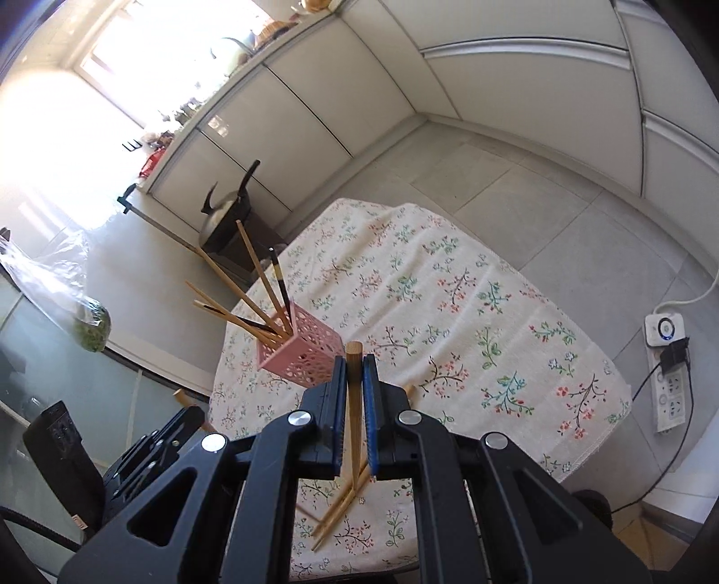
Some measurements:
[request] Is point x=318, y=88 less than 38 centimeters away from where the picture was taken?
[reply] No.
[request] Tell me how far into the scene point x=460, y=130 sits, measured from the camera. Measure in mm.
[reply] 978 millimeters.
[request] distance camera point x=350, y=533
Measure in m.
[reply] 0.233 meters.
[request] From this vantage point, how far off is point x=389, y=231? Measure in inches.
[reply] 18.6 inches.
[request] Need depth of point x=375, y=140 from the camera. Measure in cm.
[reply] 119.9 centimeters.
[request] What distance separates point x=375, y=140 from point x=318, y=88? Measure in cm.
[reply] 38.4 centimeters.
